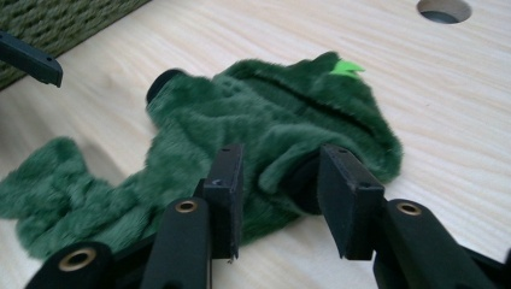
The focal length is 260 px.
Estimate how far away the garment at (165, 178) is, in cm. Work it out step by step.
Real span ~ 25.5 cm
Edges: (20, 241), (370, 90)
Apparent span = sqrt((370 - 20)**2 + (241 - 90)**2) = 381 px
Distance = focal length * real span / apparent span = 260 * 25.5 / 381 = 17.4 cm
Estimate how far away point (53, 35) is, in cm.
28.0
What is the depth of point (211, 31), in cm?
28.8
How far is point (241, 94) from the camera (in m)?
0.19
